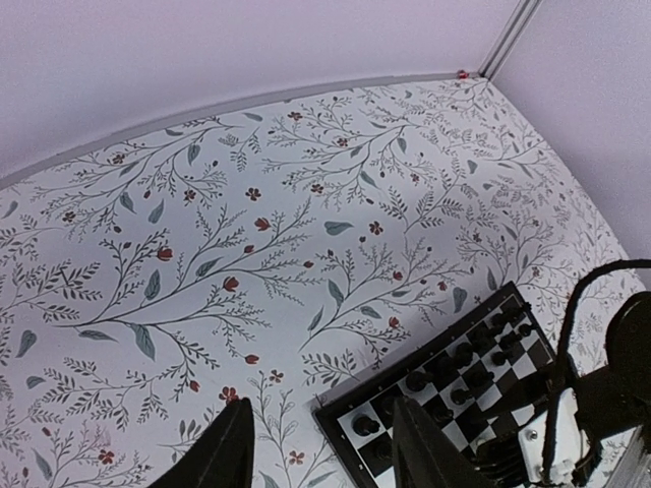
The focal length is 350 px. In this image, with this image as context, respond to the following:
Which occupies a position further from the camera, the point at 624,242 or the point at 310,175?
the point at 624,242

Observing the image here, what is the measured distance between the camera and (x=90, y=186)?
0.33 metres

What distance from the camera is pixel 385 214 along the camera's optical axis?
40.2cm

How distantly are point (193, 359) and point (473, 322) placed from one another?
281 millimetres

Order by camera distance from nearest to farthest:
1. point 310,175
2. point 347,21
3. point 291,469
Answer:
point 291,469, point 310,175, point 347,21

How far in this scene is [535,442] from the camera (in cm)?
15.8

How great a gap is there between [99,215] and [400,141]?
0.40 meters

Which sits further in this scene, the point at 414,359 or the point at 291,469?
the point at 414,359

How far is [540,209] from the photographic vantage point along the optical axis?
483mm

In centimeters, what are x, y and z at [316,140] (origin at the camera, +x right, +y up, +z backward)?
(-0.7, 12.7, -43.7)

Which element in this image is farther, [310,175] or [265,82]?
[265,82]

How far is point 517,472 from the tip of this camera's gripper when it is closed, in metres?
0.16

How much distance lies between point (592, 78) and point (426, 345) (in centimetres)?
62.7

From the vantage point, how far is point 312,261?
0.35m

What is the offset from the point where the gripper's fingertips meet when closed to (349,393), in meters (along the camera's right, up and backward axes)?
(0.023, -0.082, -0.186)

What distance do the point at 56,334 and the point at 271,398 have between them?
8.39 inches

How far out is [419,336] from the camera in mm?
337

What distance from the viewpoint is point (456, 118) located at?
1.774 feet

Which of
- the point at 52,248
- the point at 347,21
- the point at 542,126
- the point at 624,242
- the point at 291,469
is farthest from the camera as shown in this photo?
the point at 542,126

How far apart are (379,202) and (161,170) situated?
0.26 meters

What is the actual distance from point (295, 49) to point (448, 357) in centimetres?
43.5

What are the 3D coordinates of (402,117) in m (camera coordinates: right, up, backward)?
(0.123, 0.188, -0.504)

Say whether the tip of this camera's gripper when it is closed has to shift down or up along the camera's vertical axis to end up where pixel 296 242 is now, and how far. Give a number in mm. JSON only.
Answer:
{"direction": "up", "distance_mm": 49}

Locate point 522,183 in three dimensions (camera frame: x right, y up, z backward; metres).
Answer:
(0.327, 0.092, -0.500)

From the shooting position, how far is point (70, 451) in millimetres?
207

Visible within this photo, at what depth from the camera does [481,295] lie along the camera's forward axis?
1.236 ft

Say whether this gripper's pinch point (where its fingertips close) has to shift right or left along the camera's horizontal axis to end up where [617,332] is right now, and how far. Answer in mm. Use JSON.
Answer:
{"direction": "right", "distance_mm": 162}
